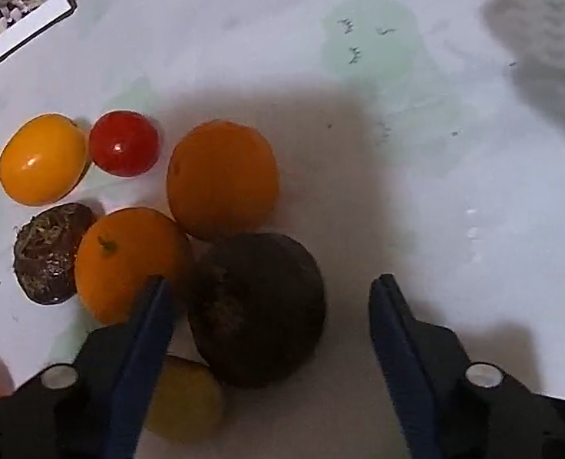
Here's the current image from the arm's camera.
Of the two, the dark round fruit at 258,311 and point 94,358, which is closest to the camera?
point 94,358
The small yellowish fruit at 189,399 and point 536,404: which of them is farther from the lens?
the small yellowish fruit at 189,399
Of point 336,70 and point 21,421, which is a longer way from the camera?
point 336,70
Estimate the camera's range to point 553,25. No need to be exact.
161mm
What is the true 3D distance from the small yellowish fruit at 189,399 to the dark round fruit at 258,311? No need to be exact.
30mm
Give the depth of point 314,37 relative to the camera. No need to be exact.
200mm
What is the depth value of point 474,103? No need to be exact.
155mm
